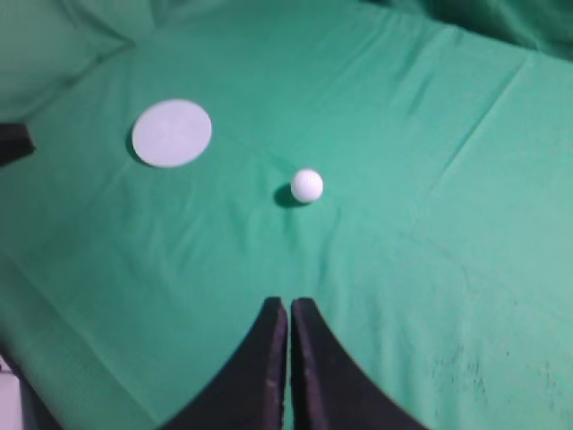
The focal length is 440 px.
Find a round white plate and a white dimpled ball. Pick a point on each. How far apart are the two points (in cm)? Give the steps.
Round white plate: pixel (172, 132), depth: about 67.1 cm
White dimpled ball: pixel (307, 187), depth: about 53.6 cm
Gap in the image plane: about 21.9 cm
Depth gap = 67.1 - 53.6 = 13.5 cm
Total distance = sqrt(gap in the image plane^2 + depth gap^2) = sqrt(21.9^2 + 13.5^2) = 25.7 cm
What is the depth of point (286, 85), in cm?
70.2
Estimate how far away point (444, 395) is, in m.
0.414
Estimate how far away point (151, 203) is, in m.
0.608
